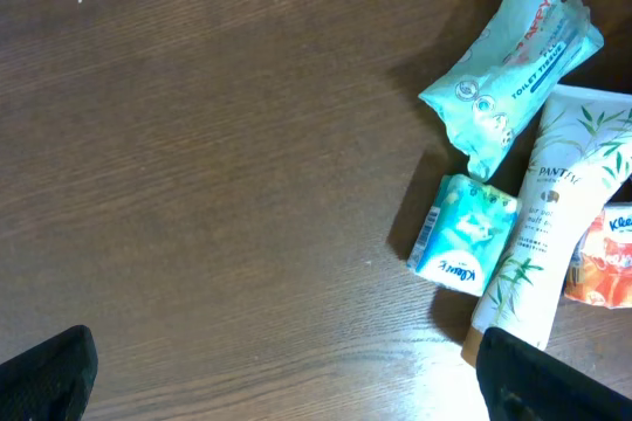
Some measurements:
**Question:** Which way does the tube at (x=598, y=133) have to go in the picture to reach the teal tissue pack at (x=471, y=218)? Up or down?
**Answer:** down

**Question:** Can you tell me if the teal tissue pack is right or left of the tube in this shot?
**Answer:** left

